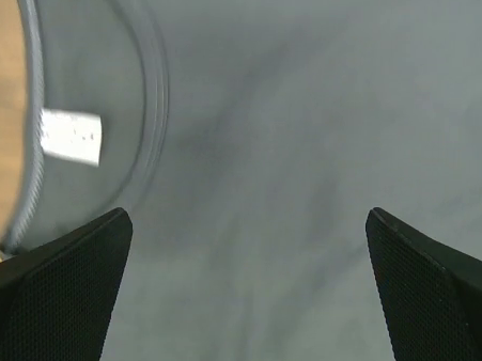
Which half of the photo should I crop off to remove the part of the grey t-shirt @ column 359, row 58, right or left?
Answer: right
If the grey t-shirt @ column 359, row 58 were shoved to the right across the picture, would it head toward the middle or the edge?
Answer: the edge
